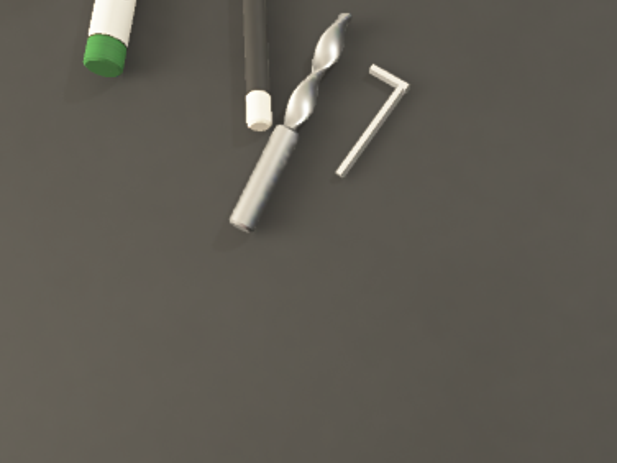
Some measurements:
Query: How far into the scene is pixel (x=99, y=440), counting from the camera, in inches? Number only.
Result: 10.2
Query: Depth to the pen @ (x=255, y=10), please. Report lengths in inches. Number only.
Result: 11.3
Query: Distance, the pen @ (x=255, y=10) to pixel (x=214, y=419), in inches? Number only.
Result: 6.1
Query: Guess how far the hex key @ (x=379, y=117) is from the lens. Report lengths in inches. Number only.
Result: 10.5
